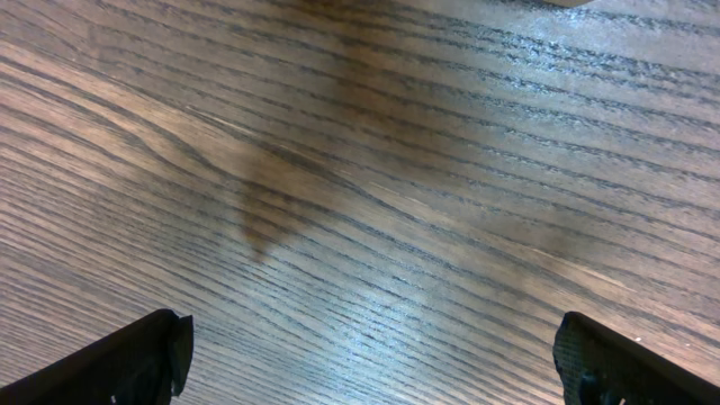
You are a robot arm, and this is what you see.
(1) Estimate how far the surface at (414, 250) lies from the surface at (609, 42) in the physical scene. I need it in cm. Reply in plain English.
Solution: In the real scene, the surface at (609, 42) and the surface at (414, 250) are separated by 7.4 centimetres, point to point.
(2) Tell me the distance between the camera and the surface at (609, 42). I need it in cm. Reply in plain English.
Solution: From the viewpoint of this photo, the surface at (609, 42) is 8.9 centimetres away.
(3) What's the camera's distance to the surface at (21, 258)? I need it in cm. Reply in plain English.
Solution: The camera depth at the surface at (21, 258) is 13.2 centimetres.
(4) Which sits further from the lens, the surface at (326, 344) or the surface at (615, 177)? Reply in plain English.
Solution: Between the surface at (615, 177) and the surface at (326, 344), the object deeper in the scene is the surface at (326, 344).
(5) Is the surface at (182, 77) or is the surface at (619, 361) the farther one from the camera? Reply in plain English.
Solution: Measured from the camera, the farther of the surface at (182, 77) and the surface at (619, 361) is the surface at (182, 77).
